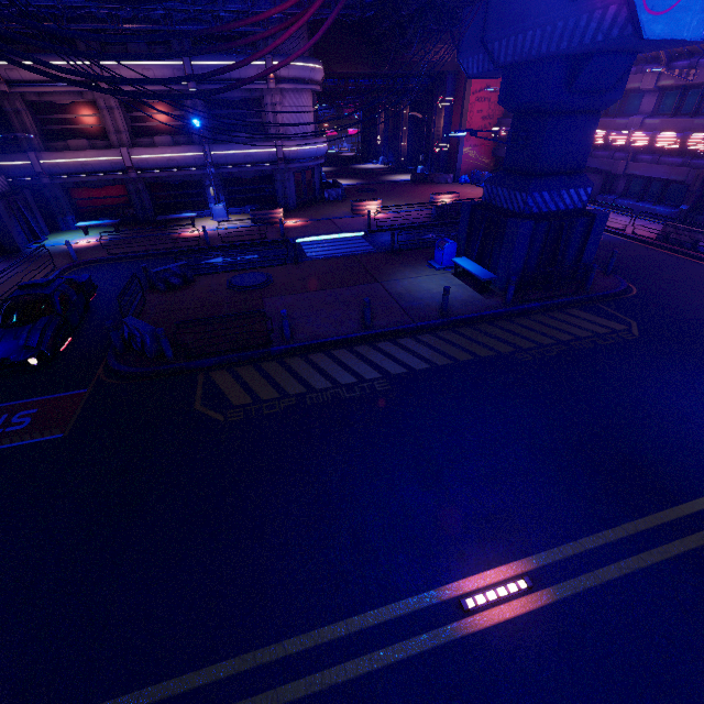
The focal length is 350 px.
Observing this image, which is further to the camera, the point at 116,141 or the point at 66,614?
the point at 116,141

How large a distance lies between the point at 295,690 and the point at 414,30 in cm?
3277

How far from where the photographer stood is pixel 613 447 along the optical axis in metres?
7.79

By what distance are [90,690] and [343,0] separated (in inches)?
510

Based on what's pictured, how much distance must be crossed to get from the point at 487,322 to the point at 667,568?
26.8ft

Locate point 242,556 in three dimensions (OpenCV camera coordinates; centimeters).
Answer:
(-189, 351, 606)

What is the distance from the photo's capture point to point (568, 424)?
27.5 feet

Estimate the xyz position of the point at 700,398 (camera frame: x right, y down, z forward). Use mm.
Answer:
(8894, 1194, 8992)

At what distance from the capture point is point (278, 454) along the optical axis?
7863 mm

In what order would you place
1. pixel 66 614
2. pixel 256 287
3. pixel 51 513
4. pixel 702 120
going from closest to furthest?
pixel 66 614 → pixel 51 513 → pixel 256 287 → pixel 702 120

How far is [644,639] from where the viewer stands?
496cm

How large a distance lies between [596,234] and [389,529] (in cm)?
1406

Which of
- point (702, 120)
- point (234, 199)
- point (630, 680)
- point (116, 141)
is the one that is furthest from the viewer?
point (234, 199)

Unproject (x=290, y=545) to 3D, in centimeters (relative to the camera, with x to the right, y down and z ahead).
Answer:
(-107, 340, 620)

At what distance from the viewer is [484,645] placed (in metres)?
4.96

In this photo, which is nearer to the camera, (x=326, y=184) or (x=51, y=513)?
(x=51, y=513)

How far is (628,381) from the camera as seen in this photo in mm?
9641

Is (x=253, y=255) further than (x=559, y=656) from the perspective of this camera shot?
Yes

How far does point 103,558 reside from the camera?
20.0 feet

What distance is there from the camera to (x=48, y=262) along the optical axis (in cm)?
1875

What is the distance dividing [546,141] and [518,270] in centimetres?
439

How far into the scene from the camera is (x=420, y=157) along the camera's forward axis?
39.6m

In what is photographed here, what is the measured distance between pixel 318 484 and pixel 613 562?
5.25 meters
